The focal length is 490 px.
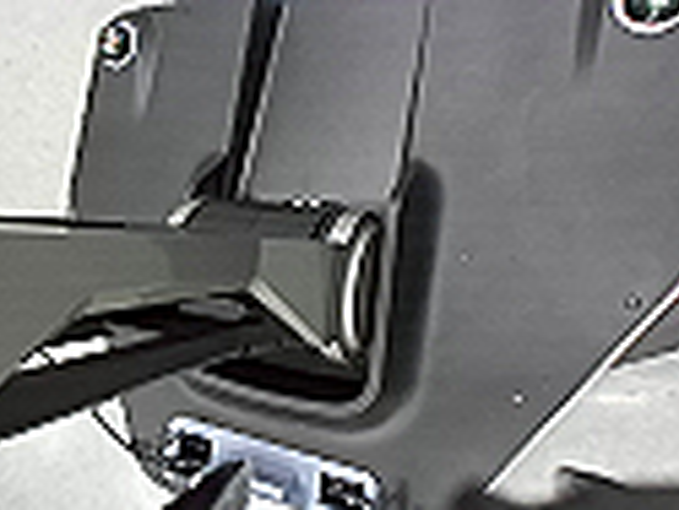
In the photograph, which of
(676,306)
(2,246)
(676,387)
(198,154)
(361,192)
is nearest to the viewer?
(2,246)

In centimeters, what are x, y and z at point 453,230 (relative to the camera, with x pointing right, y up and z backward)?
(9.2, 2.0, -39.9)

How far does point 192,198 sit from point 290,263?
0.812ft

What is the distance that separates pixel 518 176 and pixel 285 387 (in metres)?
0.265

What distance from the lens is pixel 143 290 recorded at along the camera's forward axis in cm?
18.8

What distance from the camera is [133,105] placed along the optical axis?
563 mm

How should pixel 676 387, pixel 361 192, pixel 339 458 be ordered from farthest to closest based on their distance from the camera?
1. pixel 676 387
2. pixel 361 192
3. pixel 339 458

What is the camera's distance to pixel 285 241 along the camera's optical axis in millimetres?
295

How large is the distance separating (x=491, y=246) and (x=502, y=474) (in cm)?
17.2

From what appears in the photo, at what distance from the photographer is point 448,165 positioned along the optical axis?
0.409 m

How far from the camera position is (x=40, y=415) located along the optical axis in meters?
0.177

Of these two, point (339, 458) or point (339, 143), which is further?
point (339, 143)

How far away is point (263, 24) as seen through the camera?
0.531 m

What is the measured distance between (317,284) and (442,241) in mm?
127

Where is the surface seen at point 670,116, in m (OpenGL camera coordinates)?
(0.242, 0.102, -0.360)

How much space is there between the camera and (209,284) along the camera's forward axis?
0.747ft

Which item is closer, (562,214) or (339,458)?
(562,214)

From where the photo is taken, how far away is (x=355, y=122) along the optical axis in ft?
1.614

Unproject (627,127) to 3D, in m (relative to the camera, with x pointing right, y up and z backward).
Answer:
(0.216, 0.096, -0.371)

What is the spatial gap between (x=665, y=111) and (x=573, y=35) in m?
0.092

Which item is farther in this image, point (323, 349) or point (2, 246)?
point (323, 349)

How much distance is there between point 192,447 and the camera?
0.477m

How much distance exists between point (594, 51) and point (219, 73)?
1.170 feet
